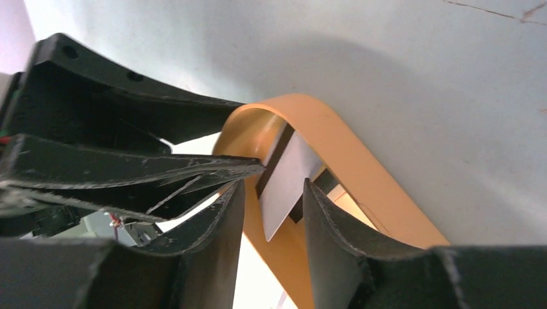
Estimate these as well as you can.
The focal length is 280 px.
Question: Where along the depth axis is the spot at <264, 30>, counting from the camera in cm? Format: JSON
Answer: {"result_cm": 18.0}

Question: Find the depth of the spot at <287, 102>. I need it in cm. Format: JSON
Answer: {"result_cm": 15.1}

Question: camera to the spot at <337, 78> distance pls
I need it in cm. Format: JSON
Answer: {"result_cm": 15.9}

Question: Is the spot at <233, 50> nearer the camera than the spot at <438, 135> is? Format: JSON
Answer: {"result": false}

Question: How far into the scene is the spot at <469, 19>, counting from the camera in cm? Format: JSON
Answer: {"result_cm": 11.2}

